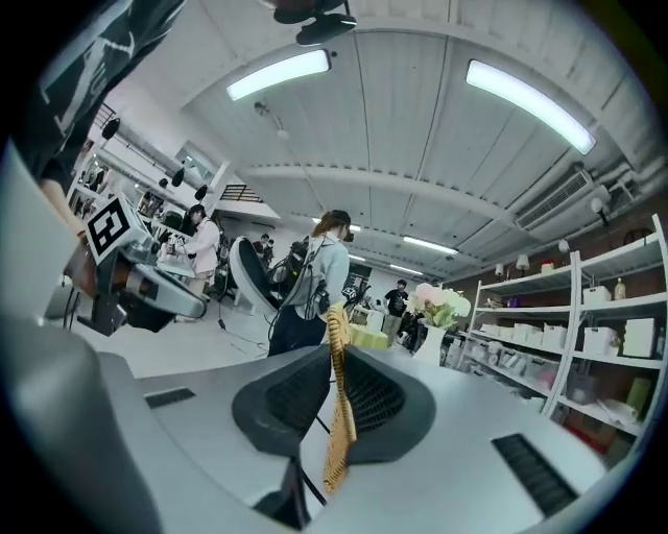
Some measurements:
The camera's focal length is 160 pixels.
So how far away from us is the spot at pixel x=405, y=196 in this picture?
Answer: 253.0 cm
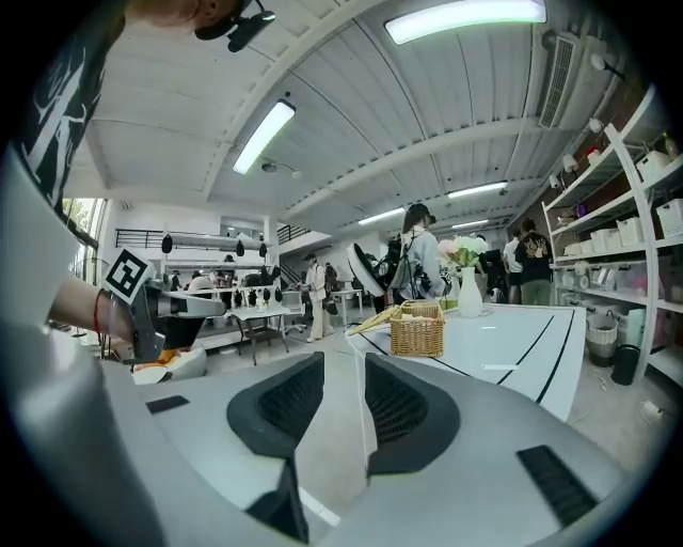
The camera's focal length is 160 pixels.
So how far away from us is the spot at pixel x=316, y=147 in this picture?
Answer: 197.9 cm
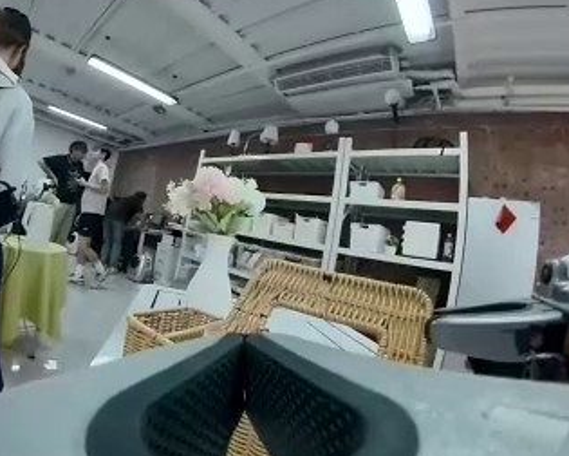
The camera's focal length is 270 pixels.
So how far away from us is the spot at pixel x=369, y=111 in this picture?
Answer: 304.9 cm
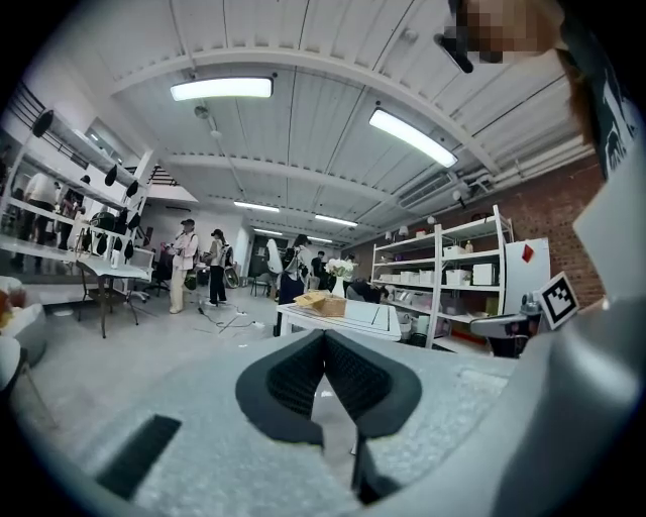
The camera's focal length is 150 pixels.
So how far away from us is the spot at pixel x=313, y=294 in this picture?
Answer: 78.8 cm
